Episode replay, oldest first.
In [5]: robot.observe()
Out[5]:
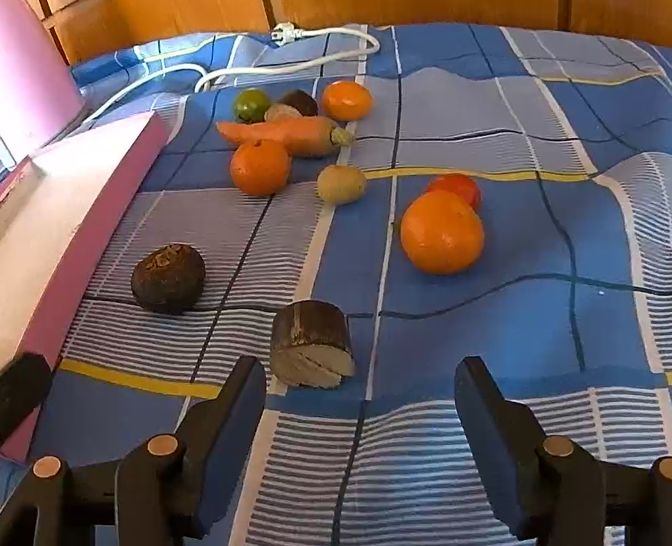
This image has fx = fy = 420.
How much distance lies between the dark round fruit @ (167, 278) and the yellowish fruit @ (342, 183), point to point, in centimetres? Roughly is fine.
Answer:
11cm
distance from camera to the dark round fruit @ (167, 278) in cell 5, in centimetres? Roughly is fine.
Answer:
20cm
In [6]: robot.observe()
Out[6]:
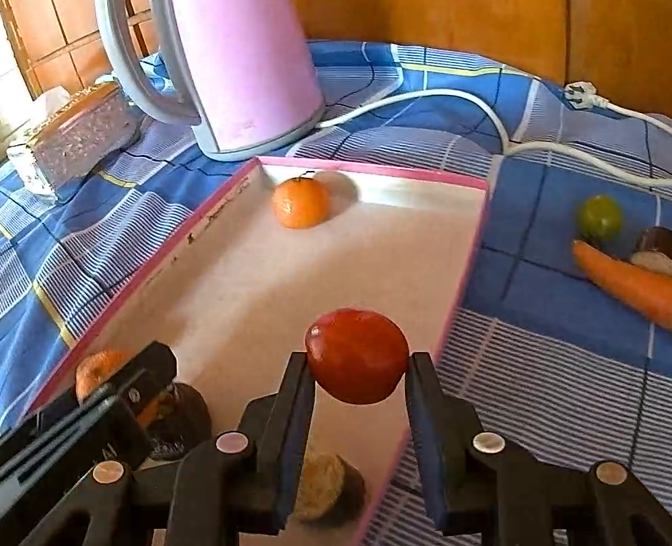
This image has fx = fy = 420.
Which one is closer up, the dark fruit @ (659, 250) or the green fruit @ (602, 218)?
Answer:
the dark fruit
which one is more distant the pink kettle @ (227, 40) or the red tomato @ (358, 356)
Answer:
the pink kettle
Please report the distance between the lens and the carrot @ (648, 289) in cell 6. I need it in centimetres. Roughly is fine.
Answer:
19cm
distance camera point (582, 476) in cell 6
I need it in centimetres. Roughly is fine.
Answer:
7cm
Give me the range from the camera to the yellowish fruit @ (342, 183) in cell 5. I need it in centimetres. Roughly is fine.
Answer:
24cm
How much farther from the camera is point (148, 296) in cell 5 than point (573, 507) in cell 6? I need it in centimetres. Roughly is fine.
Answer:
14cm
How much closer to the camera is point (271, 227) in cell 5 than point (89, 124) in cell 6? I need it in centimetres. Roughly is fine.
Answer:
21cm
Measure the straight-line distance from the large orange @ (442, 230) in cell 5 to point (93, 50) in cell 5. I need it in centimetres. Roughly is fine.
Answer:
65cm
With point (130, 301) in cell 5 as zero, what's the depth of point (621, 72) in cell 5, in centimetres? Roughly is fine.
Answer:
10cm
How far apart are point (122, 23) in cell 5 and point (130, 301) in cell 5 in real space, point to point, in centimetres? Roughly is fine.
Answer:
52cm
